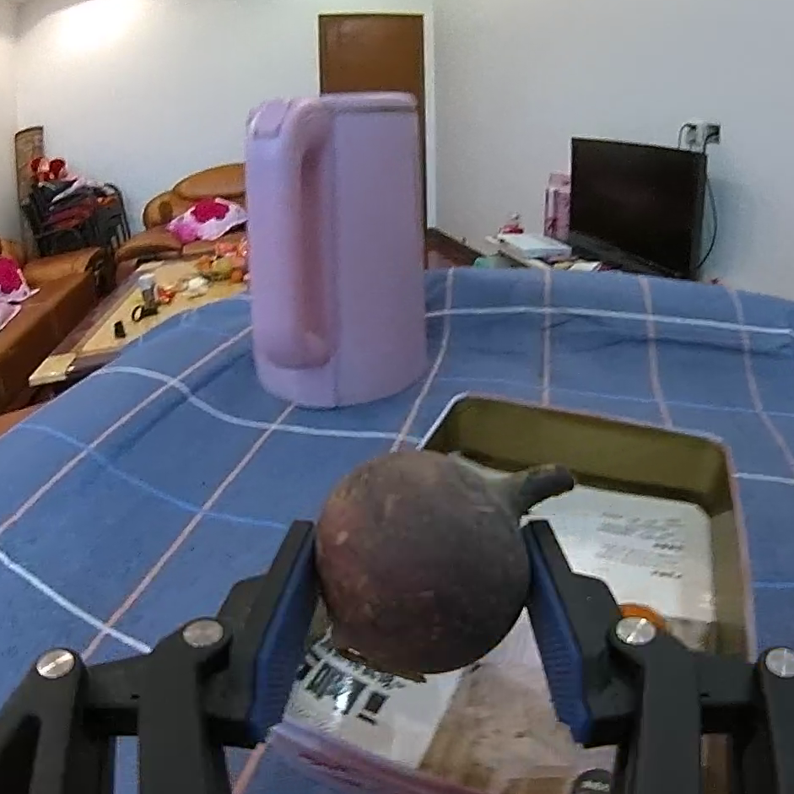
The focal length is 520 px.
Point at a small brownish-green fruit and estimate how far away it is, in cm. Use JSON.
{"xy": [422, 554], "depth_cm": 8.9}
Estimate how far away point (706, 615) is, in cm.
18.9
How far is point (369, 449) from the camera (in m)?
0.32
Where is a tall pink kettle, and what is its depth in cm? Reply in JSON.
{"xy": [332, 165], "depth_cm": 28.6}
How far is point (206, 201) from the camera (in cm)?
316.0
